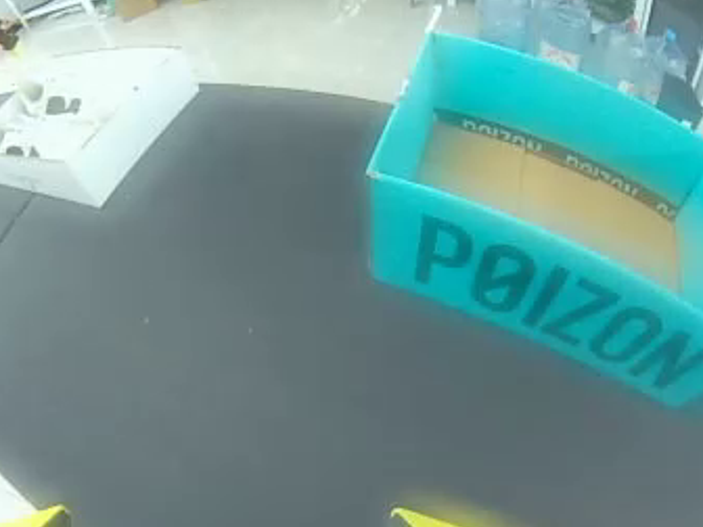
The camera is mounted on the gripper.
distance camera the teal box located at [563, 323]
About 39.2cm.
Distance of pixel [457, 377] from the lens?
About 42.4cm.
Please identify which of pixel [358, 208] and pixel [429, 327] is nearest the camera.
Pixel [429, 327].
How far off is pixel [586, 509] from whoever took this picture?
About 34.7cm.
